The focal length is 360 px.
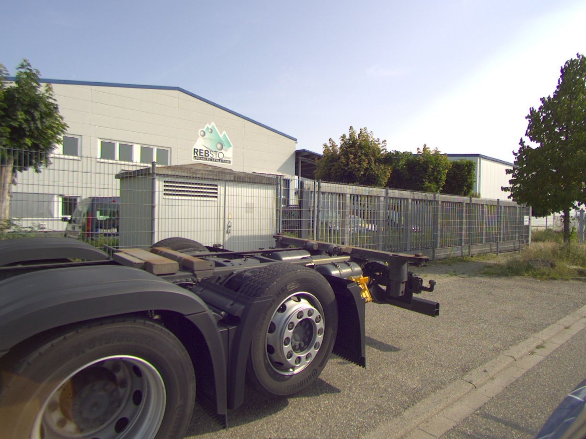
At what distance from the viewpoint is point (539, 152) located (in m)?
10.7

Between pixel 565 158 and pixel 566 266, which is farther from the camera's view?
pixel 565 158

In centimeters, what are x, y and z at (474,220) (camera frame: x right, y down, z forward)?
(660, 2, 1334)

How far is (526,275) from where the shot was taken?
356 inches

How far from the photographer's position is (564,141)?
413 inches

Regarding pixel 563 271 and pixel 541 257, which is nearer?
pixel 563 271

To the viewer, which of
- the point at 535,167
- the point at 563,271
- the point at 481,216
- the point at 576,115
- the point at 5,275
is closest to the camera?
the point at 5,275

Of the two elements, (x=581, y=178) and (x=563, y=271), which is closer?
(x=563, y=271)

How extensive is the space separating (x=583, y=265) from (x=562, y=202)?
1908 millimetres

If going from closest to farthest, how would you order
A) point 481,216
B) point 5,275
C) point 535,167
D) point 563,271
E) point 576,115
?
point 5,275, point 563,271, point 576,115, point 535,167, point 481,216

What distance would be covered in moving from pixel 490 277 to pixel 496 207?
6.95 m

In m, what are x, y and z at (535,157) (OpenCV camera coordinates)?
(7.25, -1.79, 10.98)

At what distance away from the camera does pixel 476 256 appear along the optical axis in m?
12.7

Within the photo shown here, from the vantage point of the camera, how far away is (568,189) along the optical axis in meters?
10.3

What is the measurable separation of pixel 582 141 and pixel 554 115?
1.03 metres

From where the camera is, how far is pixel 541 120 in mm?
10929

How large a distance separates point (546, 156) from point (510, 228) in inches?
229

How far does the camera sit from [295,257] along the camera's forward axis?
420cm

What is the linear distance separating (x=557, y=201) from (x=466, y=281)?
5218 millimetres

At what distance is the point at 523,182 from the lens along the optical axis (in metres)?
11.0

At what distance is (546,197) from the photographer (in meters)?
11.0

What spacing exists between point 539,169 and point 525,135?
41.3 inches

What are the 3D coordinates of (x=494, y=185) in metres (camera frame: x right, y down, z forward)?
(20.97, -3.42, 38.19)
